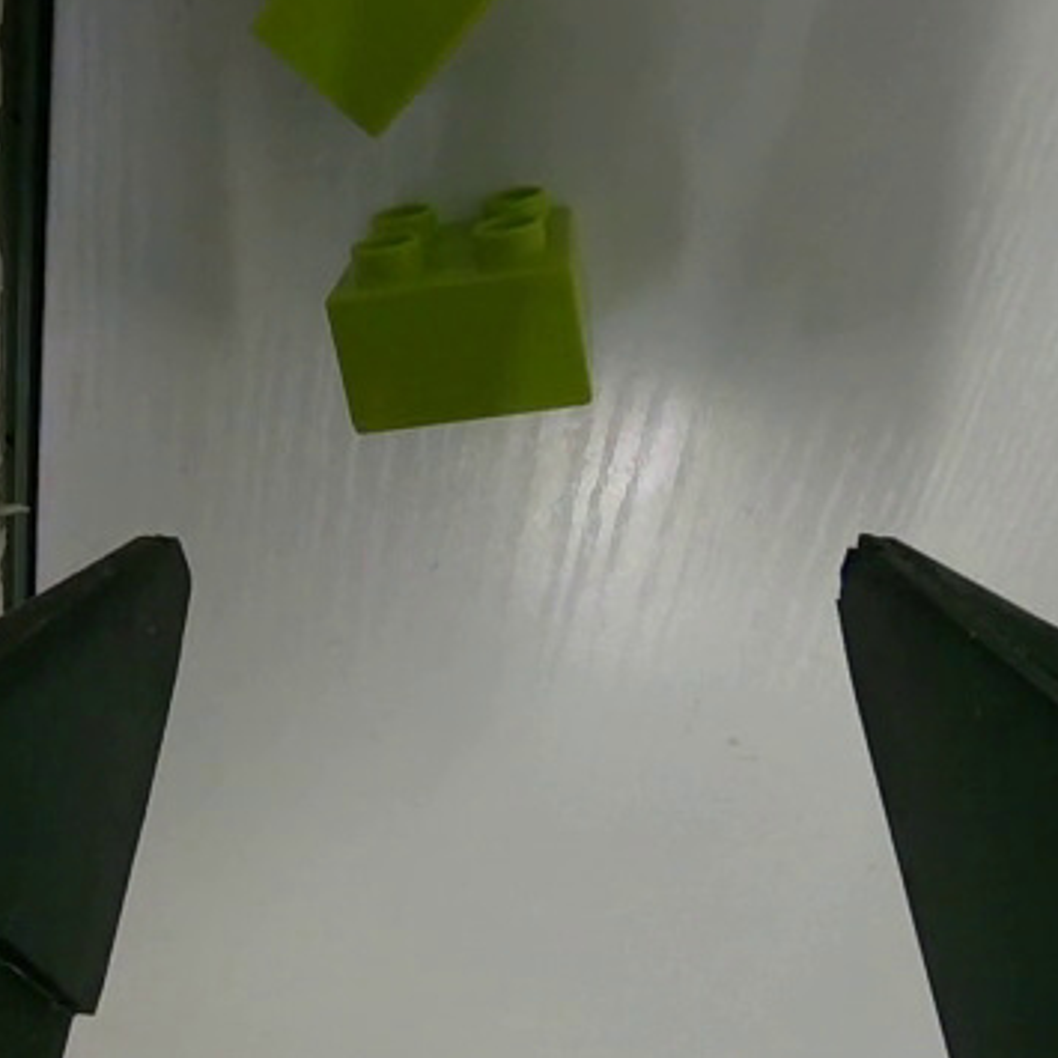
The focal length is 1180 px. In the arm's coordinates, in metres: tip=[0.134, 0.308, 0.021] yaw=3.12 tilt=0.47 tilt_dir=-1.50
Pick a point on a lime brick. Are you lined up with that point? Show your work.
Lime brick: at (454, 314)
Spot straight below the gripper: (524, 433)
Offset right in the picture ~ -0.008 m
Offset up in the picture ~ 0.030 m
Picture right, in the arm's axes = (cos(yaw), sin(yaw)) = (cos(3.12), sin(3.12)) = (-1.000, 0.022)
Picture up, in the arm's axes = (-sin(yaw), cos(yaw)) = (-0.022, -1.000)
Move = offset right * picture right + offset up * picture up = -0.008 * (-1.000, 0.022) + 0.030 * (-0.022, -1.000) = (0.007, -0.030) m
Target = tip + move = (0.134, 0.308) + (0.007, -0.030) = (0.141, 0.278) m
Length of the move = sqrt(0.007**2 + (-0.030)**2) = 0.031 m
Lined up (within 0.02 m)? 0.031 >= 0.02, so no
